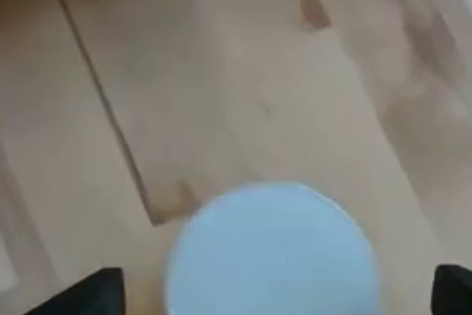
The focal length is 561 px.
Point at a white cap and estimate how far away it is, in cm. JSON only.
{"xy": [272, 290], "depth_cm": 11.4}
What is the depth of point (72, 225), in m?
0.17
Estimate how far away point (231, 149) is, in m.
0.19
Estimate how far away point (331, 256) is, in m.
0.12
